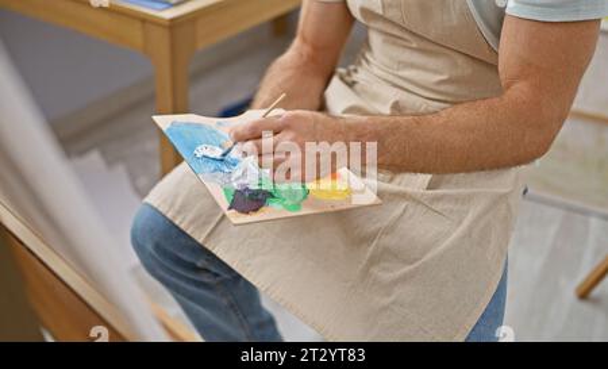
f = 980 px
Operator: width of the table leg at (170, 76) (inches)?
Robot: 2.0in
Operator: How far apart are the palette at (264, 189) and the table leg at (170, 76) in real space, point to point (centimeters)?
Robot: 30.4cm
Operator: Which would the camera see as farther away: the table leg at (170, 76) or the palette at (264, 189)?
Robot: the table leg
